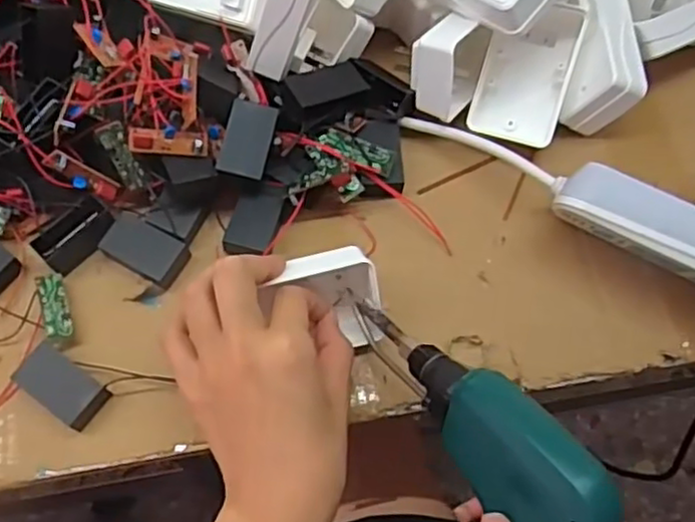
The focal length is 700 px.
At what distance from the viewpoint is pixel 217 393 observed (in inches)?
13.34

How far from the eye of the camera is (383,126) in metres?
0.47

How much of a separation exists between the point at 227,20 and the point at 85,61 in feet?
0.31

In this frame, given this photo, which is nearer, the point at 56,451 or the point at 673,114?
the point at 56,451

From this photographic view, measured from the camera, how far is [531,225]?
0.46 m

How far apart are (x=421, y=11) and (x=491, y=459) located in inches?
11.95

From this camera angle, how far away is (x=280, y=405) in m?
0.32

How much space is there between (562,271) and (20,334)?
1.101 ft

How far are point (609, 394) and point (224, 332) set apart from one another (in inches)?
36.99

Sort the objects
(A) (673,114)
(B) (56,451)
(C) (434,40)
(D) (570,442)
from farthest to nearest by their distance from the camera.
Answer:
(A) (673,114) > (C) (434,40) > (B) (56,451) > (D) (570,442)

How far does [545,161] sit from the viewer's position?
0.47 meters

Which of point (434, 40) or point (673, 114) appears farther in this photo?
point (673, 114)

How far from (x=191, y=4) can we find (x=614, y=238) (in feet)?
1.02

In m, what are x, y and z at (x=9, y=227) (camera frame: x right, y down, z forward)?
(-0.213, -0.021, 0.436)

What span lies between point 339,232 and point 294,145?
6.2cm

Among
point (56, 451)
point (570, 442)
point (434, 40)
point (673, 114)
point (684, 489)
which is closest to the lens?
point (570, 442)

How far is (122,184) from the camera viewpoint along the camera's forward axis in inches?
17.18

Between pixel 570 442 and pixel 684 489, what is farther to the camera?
pixel 684 489

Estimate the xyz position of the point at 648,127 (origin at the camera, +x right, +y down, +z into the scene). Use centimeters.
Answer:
(20.8, -9.2, 49.2)

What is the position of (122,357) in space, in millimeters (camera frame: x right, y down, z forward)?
(-133, 57, 413)

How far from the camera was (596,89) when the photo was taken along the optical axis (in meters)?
0.45

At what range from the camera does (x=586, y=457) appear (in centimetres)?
29.3

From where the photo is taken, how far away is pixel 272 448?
0.33 m
